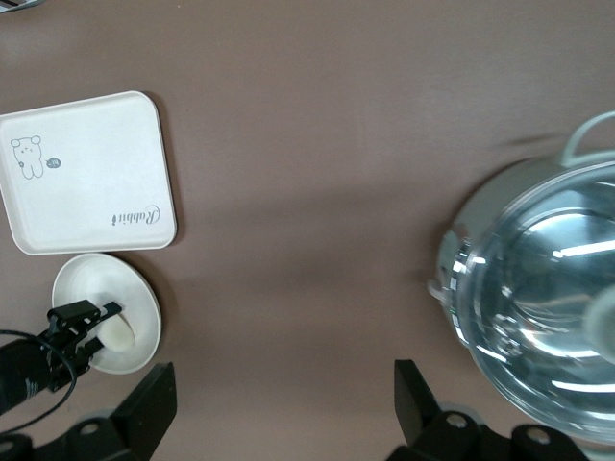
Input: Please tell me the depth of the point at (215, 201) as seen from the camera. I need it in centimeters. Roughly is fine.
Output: around 51 cm
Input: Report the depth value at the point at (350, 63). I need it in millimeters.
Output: around 432 mm
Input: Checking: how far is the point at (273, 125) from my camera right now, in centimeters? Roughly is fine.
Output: around 47 cm
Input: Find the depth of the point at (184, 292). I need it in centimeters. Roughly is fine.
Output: around 55 cm
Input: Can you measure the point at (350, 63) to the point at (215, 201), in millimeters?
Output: around 247 mm
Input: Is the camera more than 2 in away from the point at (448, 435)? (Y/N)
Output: Y
